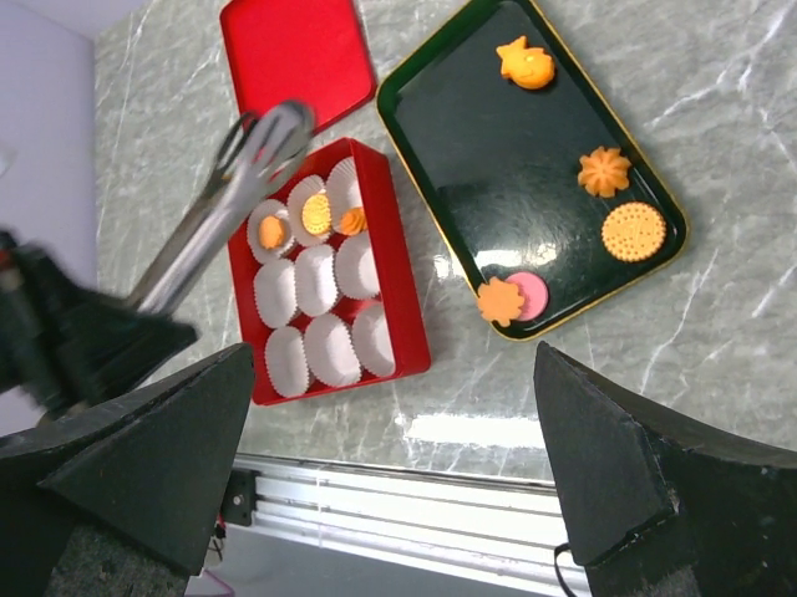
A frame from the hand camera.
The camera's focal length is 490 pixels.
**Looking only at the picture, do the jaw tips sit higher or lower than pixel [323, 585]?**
higher

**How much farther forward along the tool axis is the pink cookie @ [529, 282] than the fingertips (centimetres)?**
21.3 cm

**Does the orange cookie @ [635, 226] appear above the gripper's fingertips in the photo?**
yes

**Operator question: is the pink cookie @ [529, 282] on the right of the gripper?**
yes

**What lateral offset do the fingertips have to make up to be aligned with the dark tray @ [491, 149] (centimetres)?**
8.4 cm right

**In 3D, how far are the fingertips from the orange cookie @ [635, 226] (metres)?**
0.323 m

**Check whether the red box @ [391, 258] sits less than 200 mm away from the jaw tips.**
no

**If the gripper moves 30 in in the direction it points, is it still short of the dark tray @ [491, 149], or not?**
no

